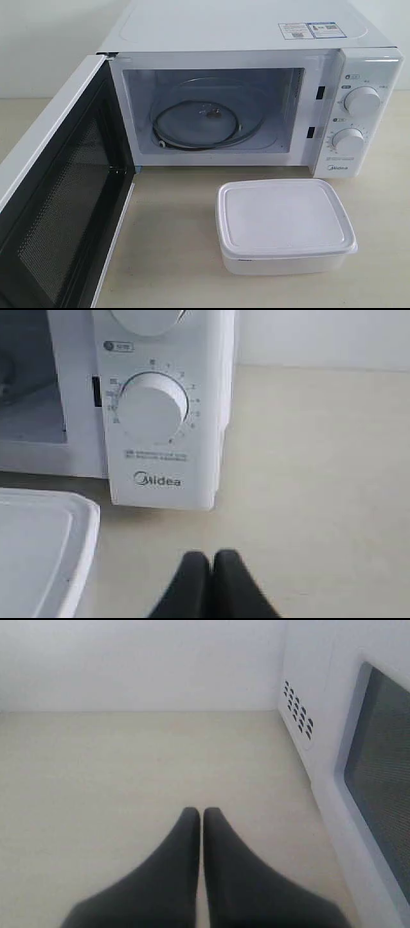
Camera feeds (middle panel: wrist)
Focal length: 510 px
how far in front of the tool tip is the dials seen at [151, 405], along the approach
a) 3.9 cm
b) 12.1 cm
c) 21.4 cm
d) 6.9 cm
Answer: c) 21.4 cm
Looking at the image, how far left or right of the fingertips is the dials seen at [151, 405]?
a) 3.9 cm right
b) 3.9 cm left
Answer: b) 3.9 cm left
